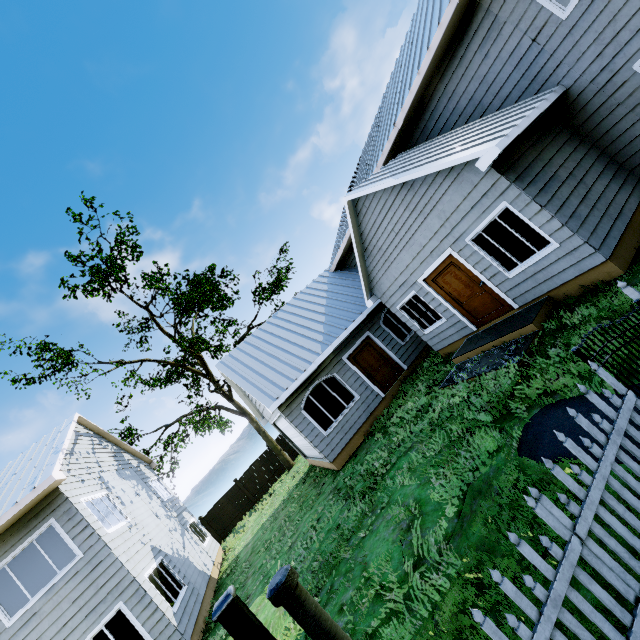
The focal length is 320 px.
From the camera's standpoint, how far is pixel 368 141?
1577 centimetres

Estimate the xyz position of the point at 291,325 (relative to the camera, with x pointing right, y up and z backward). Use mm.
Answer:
(-1316, -254, -14781)

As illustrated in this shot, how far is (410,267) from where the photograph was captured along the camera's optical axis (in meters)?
9.59

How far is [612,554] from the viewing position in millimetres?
2889

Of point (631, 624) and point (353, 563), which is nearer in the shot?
point (631, 624)

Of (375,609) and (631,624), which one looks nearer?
(631,624)

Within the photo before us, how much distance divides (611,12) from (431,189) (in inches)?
165

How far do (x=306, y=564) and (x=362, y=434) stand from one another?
500 centimetres

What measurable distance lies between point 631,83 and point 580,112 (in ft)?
2.85

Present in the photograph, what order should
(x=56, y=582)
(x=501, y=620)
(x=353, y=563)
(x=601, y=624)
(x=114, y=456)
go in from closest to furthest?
(x=601, y=624)
(x=501, y=620)
(x=353, y=563)
(x=56, y=582)
(x=114, y=456)

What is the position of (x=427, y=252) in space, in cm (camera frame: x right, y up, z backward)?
(294, 185, -877)

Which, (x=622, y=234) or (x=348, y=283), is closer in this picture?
(x=622, y=234)

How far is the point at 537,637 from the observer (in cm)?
203

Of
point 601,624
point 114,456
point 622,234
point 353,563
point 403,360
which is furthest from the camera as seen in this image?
point 114,456

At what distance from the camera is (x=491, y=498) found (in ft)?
15.4

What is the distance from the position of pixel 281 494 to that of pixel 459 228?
15.8 meters

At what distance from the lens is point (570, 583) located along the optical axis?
3.00 metres

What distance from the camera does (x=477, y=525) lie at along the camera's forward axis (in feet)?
14.5

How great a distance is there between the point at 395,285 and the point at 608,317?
5.79 m

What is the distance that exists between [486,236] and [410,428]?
5.31m

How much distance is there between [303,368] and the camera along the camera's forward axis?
12.0 metres

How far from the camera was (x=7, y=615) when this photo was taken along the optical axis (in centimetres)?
822

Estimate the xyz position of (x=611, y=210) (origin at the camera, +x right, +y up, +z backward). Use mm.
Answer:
(5942, 2232, -6523)
